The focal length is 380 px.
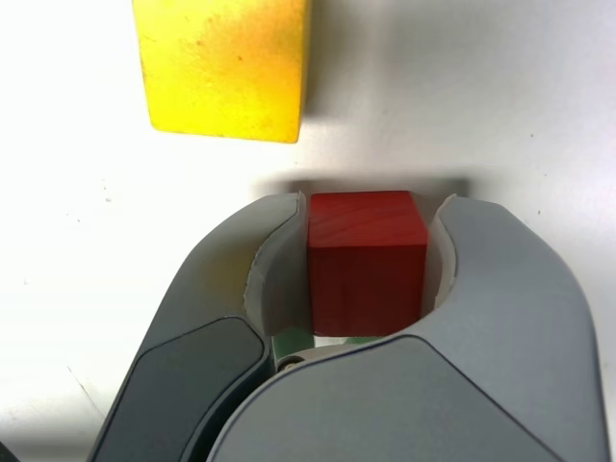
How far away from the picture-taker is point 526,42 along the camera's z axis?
120mm

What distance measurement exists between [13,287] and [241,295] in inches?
6.88

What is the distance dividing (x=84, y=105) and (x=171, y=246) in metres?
0.067

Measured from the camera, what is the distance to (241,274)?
0.284 ft

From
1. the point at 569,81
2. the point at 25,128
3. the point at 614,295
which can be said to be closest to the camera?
the point at 569,81

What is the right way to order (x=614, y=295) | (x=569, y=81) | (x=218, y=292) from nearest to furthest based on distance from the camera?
(x=218, y=292)
(x=569, y=81)
(x=614, y=295)

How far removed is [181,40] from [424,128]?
0.087 m

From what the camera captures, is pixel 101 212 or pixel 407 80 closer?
pixel 407 80

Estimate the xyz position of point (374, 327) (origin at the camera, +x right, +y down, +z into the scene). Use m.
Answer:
(0.023, 0.032, 0.126)

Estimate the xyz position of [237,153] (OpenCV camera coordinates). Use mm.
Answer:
(-26, -30, 146)

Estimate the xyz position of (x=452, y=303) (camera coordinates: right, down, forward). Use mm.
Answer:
(27, 13, 69)

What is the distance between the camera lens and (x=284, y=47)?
0.089 meters

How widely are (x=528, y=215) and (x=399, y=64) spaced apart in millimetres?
82

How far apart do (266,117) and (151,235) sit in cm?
9.7

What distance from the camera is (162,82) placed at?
0.309ft

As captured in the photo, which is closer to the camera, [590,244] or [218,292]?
[218,292]

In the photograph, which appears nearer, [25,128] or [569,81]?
[569,81]

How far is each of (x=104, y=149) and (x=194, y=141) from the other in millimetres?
38

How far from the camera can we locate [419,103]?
13.2 cm

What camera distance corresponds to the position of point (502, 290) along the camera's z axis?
2.77 inches

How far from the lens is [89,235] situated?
171 mm

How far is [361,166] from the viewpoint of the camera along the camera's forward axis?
0.477ft

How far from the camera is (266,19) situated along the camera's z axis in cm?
8.6
